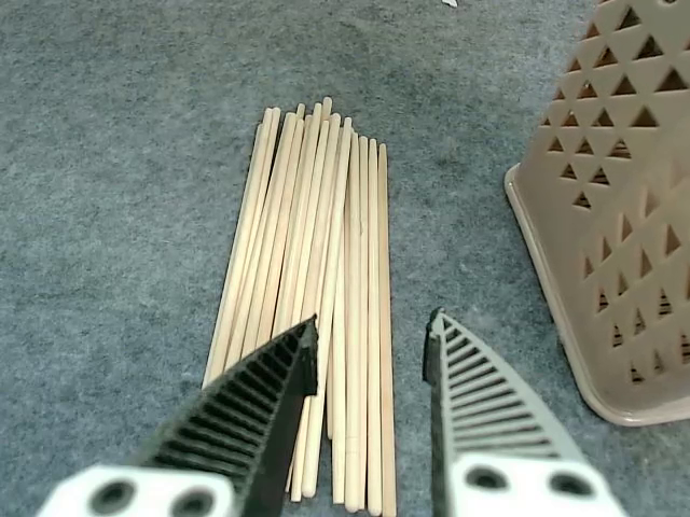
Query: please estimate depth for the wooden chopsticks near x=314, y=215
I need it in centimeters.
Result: 24.7 centimeters
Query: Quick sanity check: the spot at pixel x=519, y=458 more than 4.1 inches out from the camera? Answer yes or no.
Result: no
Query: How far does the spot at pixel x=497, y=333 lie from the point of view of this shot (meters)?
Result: 0.228 meters
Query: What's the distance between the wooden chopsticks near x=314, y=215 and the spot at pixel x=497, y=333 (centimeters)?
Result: 10.5 centimeters
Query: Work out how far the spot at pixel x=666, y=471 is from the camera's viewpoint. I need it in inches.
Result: 7.8 inches
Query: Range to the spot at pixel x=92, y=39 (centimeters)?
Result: 33.2 centimeters
